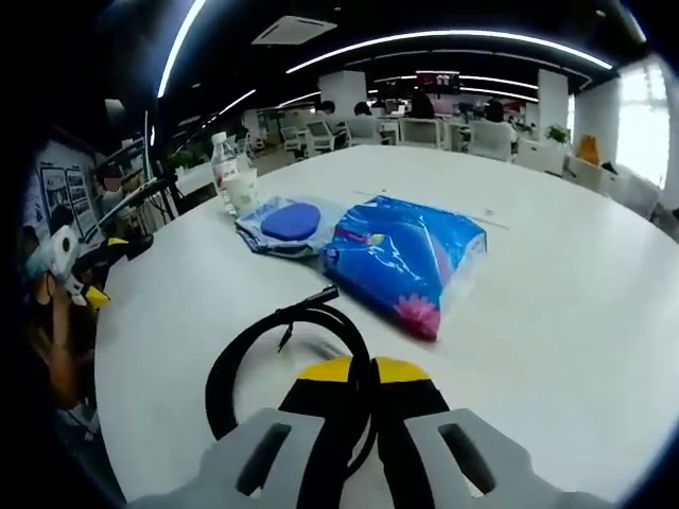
How much farther off is the point at 417,280 than the point at 327,371? (Unit: cm) A rough figure will do.

Around 6 centimeters deeper.

Length of the straight line joining the point at 327,371 and the point at 359,182? (Unit: cm) A rough figure will do.

Roughly 45 centimeters.

Find the depth of the point at 259,182. (Unit: cm) A rough figure will do.

Roughly 63 centimeters from the viewpoint.

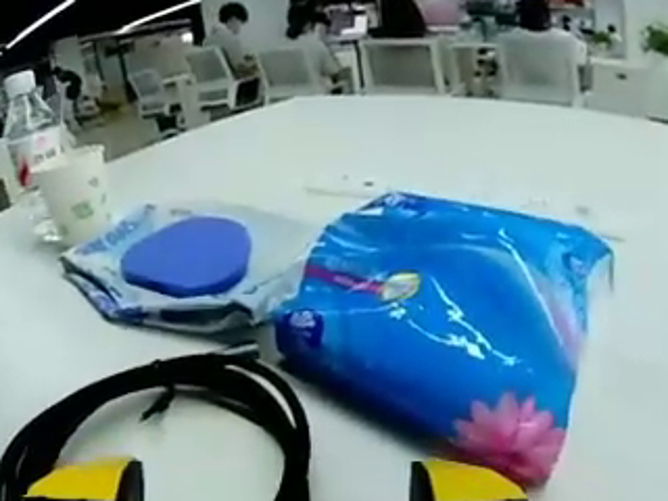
How much farther off is the point at 353,136 than the point at 412,349? (Unit: cm) A rough figure will do.

Around 47 centimeters deeper.

Length of the straight line joining the point at 360,155 and the point at 518,142? (Unit: cm) A rough figure will do.

Roughly 22 centimeters.

Find the depth of the point at 518,142. (Unit: cm) A rough figure will do.

Roughly 54 centimeters from the viewpoint.

